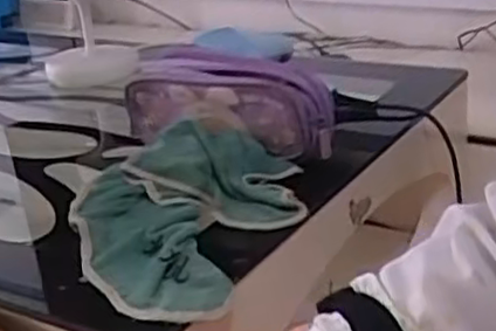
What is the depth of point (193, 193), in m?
0.65
